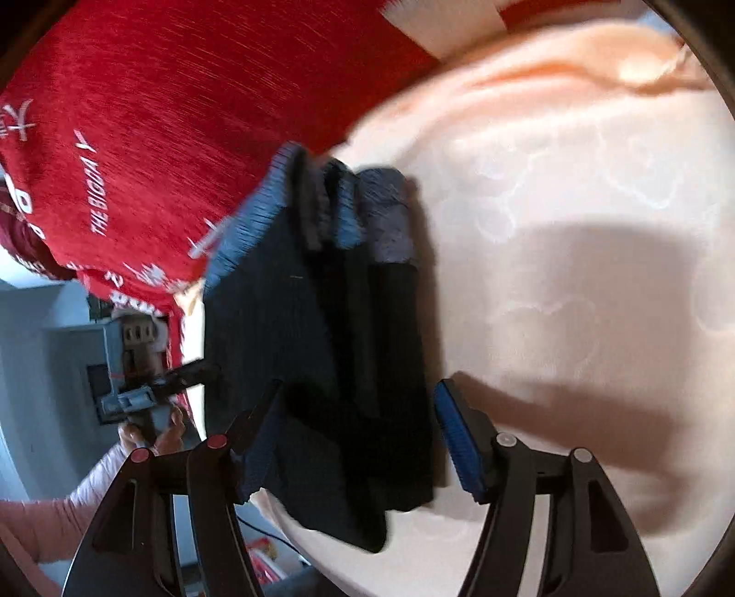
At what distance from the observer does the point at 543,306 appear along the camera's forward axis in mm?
89

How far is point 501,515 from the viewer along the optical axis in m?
0.05

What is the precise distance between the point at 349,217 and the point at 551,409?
0.11 m

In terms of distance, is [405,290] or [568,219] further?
[405,290]

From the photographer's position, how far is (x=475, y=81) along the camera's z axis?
90mm

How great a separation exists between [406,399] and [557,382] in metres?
0.06

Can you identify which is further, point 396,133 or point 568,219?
point 396,133

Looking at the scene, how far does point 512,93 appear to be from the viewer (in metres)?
0.08

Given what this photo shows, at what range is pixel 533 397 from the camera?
9.1 cm

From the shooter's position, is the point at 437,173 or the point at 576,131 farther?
the point at 437,173

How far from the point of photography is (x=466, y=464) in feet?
0.25

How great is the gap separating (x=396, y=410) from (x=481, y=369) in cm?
3.8

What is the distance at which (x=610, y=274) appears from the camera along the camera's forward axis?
69mm

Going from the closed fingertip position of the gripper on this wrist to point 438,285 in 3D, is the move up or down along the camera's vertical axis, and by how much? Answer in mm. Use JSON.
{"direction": "up", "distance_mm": 49}

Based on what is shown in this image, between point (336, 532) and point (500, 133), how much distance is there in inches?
7.57

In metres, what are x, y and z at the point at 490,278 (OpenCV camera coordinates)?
(0.049, -0.014, 0.104)

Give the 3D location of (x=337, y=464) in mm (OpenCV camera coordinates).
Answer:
(-11, 62, 106)

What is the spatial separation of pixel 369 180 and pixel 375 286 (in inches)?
2.11

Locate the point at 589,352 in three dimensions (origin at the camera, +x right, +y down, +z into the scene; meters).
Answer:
(0.077, 0.013, 0.076)

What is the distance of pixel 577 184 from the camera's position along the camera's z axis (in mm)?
75

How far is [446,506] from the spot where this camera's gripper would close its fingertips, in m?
0.09

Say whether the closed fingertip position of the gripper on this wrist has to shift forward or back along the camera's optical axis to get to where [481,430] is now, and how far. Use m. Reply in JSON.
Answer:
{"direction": "back", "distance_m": 0.048}

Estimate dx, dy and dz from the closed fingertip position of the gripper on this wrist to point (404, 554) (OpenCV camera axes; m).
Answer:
(0.027, 0.135, 0.020)

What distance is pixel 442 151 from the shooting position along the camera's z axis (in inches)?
4.45

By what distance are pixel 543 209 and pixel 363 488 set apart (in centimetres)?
13.3
